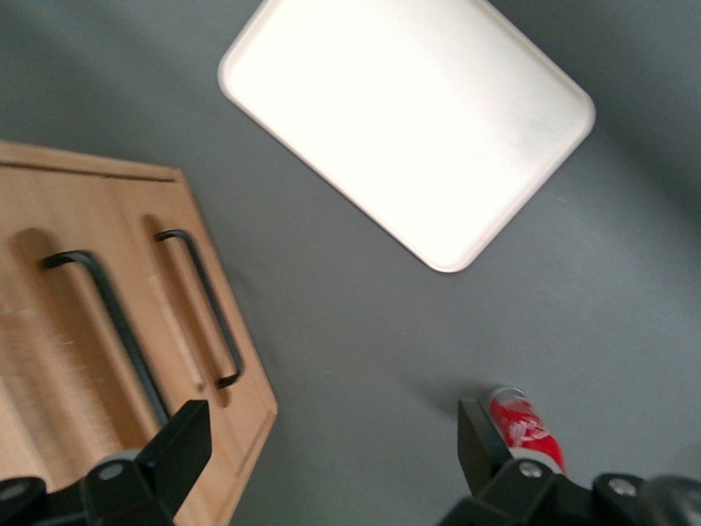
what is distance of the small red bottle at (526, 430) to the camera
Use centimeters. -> 46.9 cm
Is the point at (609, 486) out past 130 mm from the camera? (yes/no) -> no
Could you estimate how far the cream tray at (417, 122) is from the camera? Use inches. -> 20.1 in
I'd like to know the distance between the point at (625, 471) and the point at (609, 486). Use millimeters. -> 634 mm
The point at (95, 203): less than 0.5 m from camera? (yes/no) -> yes
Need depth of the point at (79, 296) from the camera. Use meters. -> 0.286 m
